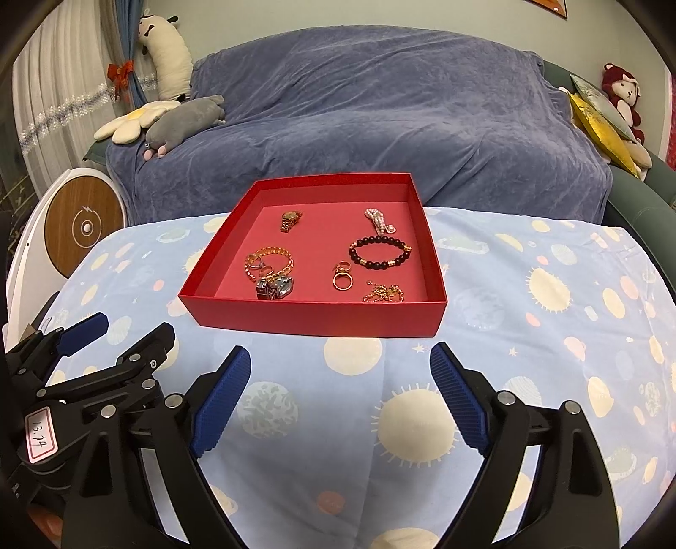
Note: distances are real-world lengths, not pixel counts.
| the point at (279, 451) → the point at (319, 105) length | 117.0 cm |
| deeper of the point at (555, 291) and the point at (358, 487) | the point at (555, 291) |
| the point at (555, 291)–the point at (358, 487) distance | 29.1 cm |
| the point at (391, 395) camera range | 18.7 cm |
